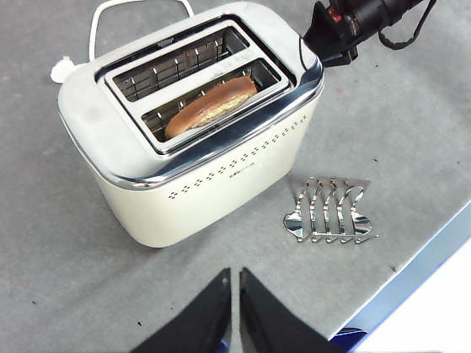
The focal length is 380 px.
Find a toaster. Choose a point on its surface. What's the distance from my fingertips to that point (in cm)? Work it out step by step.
Where the fingertips would meet: at (235, 280), depth ≈ 13.3 cm
Toaster: at (166, 189), depth ≈ 33.2 cm
Ahead = object depth − fingertip depth = 33.2 − 13.3 = 19.9 cm
Right of the fingertips ≈ -6.0 cm
Down from the fingertips ≈ -3.9 cm
Distance = √(ahead² + right² + down²) = √(19.9² + (-6.0)² + (-3.9)²) = 21.1 cm
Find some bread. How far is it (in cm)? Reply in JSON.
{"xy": [221, 100], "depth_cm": 35.3}
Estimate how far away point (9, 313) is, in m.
0.441
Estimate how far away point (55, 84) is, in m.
0.586
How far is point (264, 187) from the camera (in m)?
0.496
